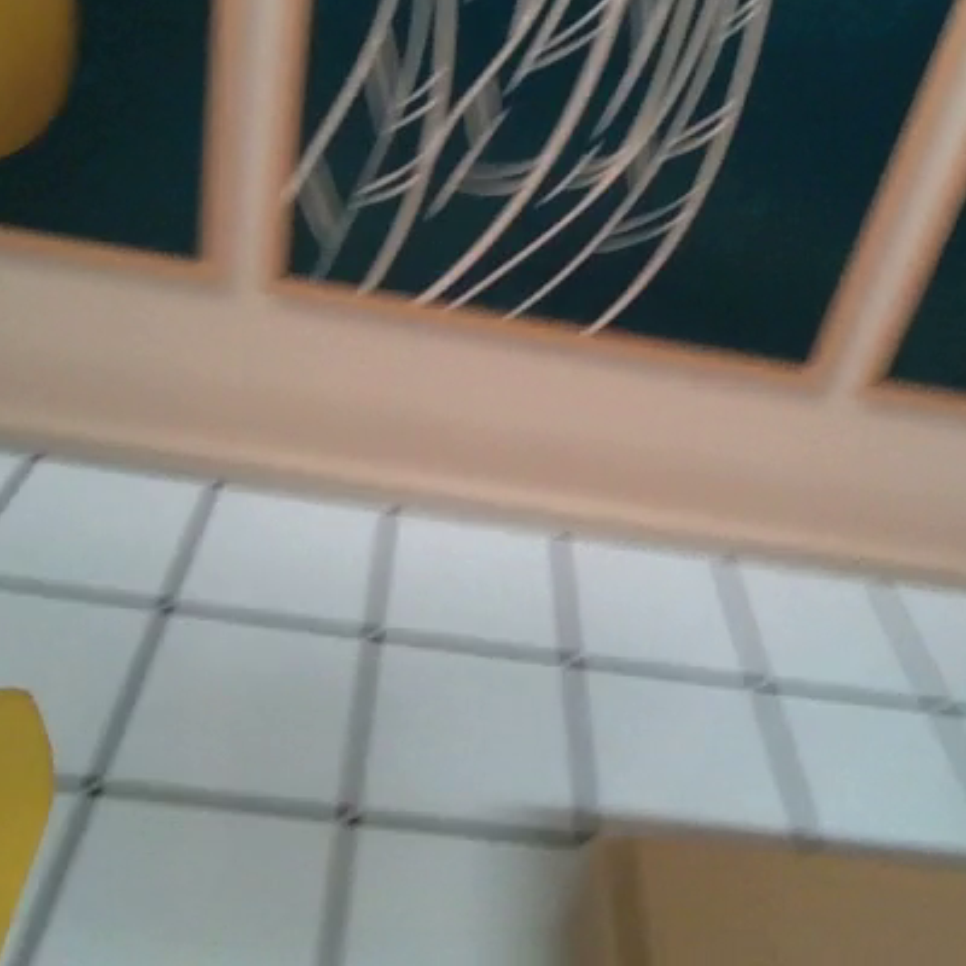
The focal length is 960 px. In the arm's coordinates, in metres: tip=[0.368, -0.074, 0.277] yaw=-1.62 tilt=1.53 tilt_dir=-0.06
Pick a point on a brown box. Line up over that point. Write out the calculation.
Brown box: at (798, 906)
Spot straight below the gripper: below the picture
Offset right in the picture ~ 0.162 m
Offset up in the picture ~ 0.153 m
Picture right, in the arm's axes = (cos(yaw), sin(yaw)) = (cos(-1.62), sin(-1.62)) = (-0.049, -0.999)
Picture up, in the arm's axes = (-sin(yaw), cos(yaw)) = (0.999, -0.049)
Move = offset right * picture right + offset up * picture up = 0.162 * (-0.049, -0.999) + 0.153 * (0.999, -0.049) = (0.145, -0.169) m
Goal = tip + move = (0.368, -0.074) + (0.145, -0.169) = (0.513, -0.243) m
Distance to move = sqrt(0.145**2 + (-0.169)**2) = 0.223 m
Lined up before moving (within 0.02 m)? 0.223 >= 0.02, so no
